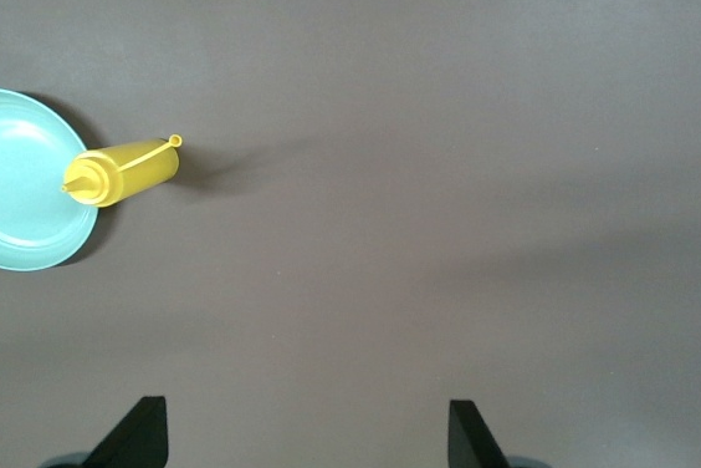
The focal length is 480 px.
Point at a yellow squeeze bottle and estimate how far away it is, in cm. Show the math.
Pixel: (101, 177)
Opposite edges: (118, 146), (128, 196)
Size in pixels = √((128 − 118)² + (196 − 146)²) = 51 px
True size ≈ 4.4 cm
Depth = focal length × true size ÷ size in pixels = 480 × 4.4 ÷ 51 = 41.4 cm
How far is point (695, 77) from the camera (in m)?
0.501
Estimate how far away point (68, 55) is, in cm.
50.3
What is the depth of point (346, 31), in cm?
49.3
